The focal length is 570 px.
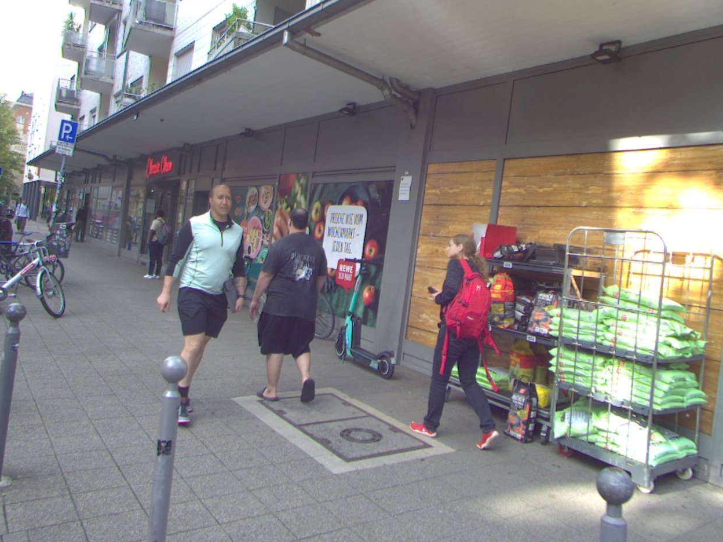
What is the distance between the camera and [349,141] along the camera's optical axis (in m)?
8.58

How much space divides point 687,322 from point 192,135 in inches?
462

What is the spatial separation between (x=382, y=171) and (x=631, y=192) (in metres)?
3.68

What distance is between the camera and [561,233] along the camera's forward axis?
547cm

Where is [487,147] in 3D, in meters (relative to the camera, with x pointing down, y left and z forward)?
(-1.32, -1.40, 6.27)

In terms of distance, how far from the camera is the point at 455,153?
6695 millimetres

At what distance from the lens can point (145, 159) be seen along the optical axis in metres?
18.6

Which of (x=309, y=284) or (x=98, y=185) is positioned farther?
(x=98, y=185)

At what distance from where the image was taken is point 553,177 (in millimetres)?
5568

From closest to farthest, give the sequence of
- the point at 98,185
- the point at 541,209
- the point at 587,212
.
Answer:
the point at 587,212
the point at 541,209
the point at 98,185

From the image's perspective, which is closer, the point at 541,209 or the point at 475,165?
the point at 541,209

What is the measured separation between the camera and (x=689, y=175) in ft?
14.8

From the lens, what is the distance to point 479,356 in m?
4.50

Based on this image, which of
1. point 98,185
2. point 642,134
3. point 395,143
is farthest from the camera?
point 98,185

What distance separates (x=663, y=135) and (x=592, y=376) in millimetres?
2044

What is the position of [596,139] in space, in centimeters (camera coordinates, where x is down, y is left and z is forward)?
(-116, -215, 517)

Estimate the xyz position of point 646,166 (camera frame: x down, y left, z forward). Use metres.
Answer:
(-0.86, -2.44, 4.83)

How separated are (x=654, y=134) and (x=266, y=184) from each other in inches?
297

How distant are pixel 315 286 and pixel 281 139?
19.9 feet

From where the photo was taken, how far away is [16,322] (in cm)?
761

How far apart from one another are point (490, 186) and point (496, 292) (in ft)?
6.47

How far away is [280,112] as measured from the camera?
9729 mm

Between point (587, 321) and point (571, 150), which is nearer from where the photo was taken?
point (587, 321)
